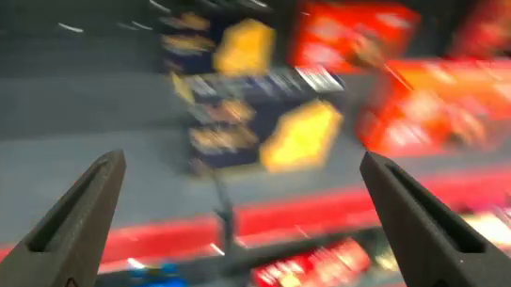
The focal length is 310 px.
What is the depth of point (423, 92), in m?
0.318
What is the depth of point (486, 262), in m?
0.073
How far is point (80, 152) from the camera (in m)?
0.351
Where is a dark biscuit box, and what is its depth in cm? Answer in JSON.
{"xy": [267, 119], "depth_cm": 28.8}
